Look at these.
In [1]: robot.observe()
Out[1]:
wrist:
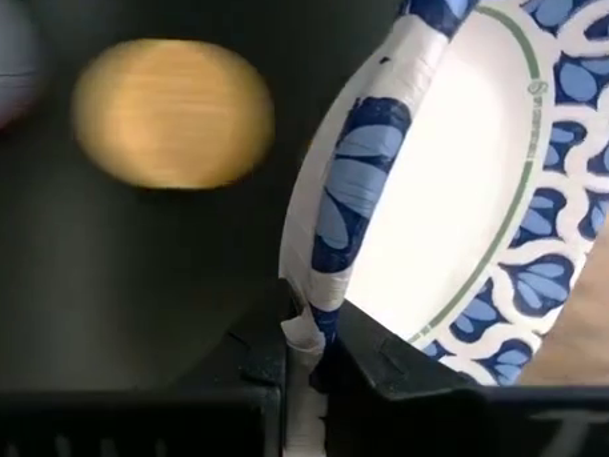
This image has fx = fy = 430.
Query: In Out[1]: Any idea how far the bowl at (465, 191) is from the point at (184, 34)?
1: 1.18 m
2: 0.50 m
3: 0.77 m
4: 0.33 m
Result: 4
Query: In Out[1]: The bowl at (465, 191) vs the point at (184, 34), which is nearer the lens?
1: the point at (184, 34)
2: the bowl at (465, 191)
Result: 2
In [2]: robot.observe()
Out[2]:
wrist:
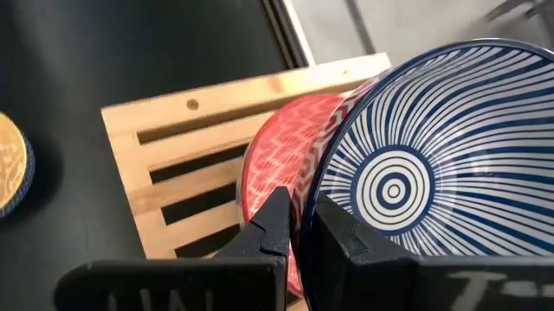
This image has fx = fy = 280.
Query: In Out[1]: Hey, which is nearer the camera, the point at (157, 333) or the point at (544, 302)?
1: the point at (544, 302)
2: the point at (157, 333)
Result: 1
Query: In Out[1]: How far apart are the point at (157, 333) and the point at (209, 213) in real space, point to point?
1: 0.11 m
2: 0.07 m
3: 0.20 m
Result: 1
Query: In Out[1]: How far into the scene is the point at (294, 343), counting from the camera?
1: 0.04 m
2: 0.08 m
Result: 2
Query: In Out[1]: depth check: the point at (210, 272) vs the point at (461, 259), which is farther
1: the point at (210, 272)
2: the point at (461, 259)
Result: 1
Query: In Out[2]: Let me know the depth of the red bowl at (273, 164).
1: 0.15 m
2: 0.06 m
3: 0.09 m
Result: 1
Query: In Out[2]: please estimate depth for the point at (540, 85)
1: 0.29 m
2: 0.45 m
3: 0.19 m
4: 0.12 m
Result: 4
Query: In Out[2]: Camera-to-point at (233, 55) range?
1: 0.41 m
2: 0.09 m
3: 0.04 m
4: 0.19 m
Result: 1
